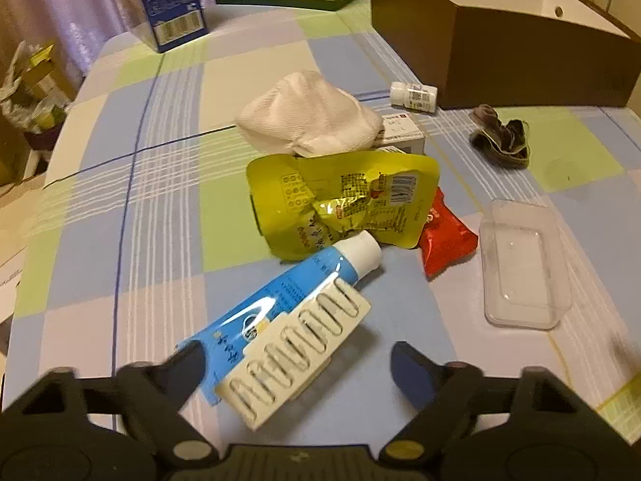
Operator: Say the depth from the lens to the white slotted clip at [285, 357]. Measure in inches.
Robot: 6.5 in
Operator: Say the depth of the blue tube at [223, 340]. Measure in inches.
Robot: 8.6 in
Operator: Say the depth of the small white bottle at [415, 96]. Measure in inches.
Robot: 12.7 in
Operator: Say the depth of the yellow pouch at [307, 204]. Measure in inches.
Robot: 8.3 in
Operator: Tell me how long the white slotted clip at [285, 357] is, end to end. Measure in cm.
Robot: 8.1 cm
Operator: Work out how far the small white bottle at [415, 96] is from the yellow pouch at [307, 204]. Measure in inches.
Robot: 8.0 in
